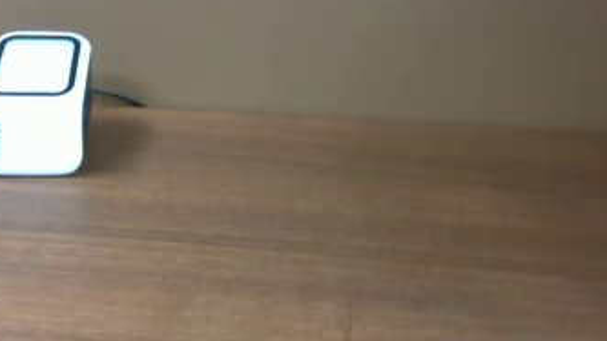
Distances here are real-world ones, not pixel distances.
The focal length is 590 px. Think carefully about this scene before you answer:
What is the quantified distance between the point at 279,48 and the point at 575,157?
0.31 m

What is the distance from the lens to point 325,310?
0.37 m

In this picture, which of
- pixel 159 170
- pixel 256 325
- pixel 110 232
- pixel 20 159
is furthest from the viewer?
pixel 159 170

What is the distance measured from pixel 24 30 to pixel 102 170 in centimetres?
19.7

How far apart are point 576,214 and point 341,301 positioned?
0.24 meters

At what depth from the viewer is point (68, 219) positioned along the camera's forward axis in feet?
1.39

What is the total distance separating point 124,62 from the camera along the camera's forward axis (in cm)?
59.6

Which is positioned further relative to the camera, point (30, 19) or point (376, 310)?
point (30, 19)

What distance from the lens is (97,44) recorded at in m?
0.58

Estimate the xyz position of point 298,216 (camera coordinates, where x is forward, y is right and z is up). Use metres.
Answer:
(0.462, -0.006, -0.035)

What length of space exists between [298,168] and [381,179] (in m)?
0.07

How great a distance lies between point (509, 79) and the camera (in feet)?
2.10

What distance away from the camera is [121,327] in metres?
0.34

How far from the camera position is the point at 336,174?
529 mm

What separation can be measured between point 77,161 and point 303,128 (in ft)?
0.76

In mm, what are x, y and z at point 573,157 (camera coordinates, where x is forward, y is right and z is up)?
(612, 260, 13)

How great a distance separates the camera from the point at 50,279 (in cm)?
36.4

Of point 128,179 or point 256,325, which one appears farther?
point 128,179

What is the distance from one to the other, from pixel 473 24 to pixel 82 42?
1.242ft

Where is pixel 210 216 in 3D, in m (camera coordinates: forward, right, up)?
(0.448, -0.072, -0.035)

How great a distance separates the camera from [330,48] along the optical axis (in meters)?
0.61

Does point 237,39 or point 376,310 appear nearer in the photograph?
point 376,310

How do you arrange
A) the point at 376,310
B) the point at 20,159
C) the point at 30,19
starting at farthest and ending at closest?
1. the point at 30,19
2. the point at 20,159
3. the point at 376,310
